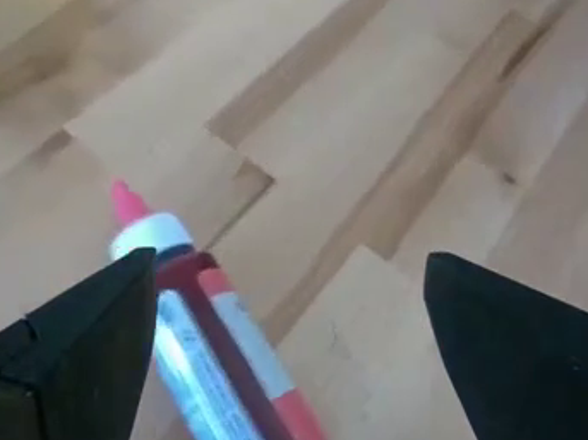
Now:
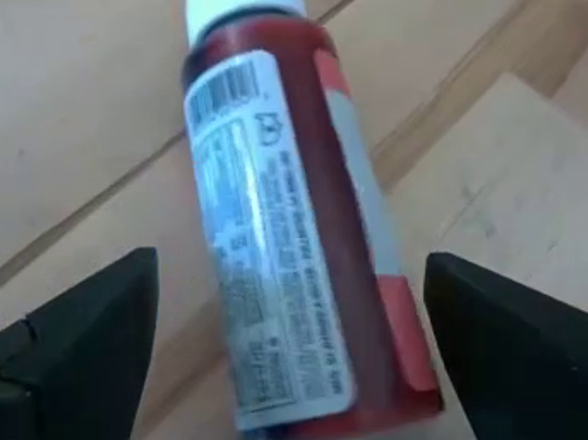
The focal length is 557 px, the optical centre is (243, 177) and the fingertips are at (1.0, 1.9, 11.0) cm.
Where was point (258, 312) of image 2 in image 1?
out of view
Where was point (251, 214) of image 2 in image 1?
[190, 390]
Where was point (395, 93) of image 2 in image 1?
[286, 265]
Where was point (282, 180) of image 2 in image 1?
[202, 367]
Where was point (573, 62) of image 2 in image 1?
[404, 232]
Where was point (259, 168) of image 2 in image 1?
[188, 363]
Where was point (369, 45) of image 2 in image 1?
[270, 231]
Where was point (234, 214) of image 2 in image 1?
[181, 390]
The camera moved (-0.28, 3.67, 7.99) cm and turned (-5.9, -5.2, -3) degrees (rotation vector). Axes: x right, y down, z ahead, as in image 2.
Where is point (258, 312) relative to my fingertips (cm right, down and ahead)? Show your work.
Same point in image 1: out of view, so can't triangulate
Depth ≈ 9.1 cm
Right of the camera = (x − centre x) × depth ÷ focal length = (258 − 243) × 9.1 ÷ 557 = 0.2 cm
Down from the camera = (y − centre y) × depth ÷ focal length = (312 − 177) × 9.1 ÷ 557 = 2.2 cm
From the fingertips = (right, down, depth) − fingertips = (0.2, 2.2, 9.1) − (1.0, 1.9, 11.0) = (-0.8, 0.3, -1.9) cm
Is that point where the fingertips would close? yes
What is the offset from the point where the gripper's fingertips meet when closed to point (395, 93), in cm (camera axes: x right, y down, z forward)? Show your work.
Same point in image 1: (286, 265)
Lens distortion: small
With the camera's turn undone = (286, 265) rotated by (5.9, 5.2, 3) degrees = (333, 211)
Parallax in y = 211 − 93 = 118 px
Pixels from centre = 211 − 177 = 34 px
Depth = (focal length × move down − pixels from centre × move ahead) ÷ parallax = (557 × 3.67 − 34 × 7.99) ÷ 118 = (2044.19 − 271.66) ÷ 118 = 1772.53 ÷ 118 = 15.0 cm
Right of the camera = (x − centre x) × depth ÷ focal length = (395 − 243) × 15.0 ÷ 557 = 4.1 cm
Down from the camera = (y − centre y) × depth ÷ focal length = (93 − 177) × 15.0 ÷ 557 = -2.3 cm
From the fingertips = (right, down, depth) − fingertips = (4.1, -2.3, 15.0) − (1.0, 1.9, 11.0) = (3.1, -4.2, 4.0) cm
Is that point where the fingertips would close? no
